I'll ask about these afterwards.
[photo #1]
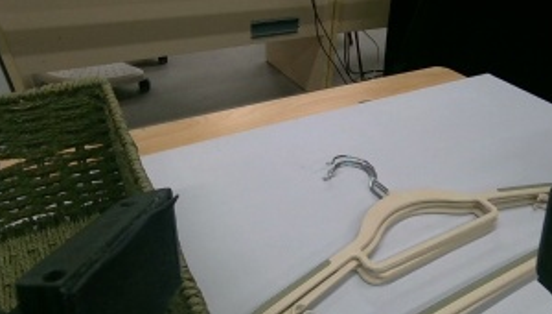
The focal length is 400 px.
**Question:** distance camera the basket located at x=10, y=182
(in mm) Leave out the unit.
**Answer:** 327

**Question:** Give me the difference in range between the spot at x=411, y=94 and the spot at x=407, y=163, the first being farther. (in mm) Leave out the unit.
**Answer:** 152

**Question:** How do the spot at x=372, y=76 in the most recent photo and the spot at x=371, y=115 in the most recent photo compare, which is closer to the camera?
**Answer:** spot at x=371, y=115 in the most recent photo

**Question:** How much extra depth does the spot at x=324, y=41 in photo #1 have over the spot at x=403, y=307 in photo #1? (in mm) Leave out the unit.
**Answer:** 1471

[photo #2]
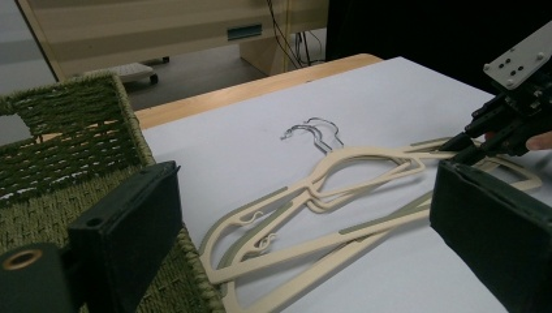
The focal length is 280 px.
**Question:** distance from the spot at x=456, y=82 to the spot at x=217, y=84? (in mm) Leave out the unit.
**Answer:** 1520

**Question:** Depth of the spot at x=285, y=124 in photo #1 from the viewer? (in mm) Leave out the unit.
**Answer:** 516

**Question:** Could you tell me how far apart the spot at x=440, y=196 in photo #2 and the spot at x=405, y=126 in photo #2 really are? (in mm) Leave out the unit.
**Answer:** 392

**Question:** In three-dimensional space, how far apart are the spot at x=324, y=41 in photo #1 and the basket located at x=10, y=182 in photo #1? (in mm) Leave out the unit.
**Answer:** 1582

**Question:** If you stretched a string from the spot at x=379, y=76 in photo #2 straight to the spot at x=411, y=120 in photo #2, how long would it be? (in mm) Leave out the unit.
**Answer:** 169

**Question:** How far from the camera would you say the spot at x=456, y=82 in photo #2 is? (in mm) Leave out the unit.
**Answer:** 580

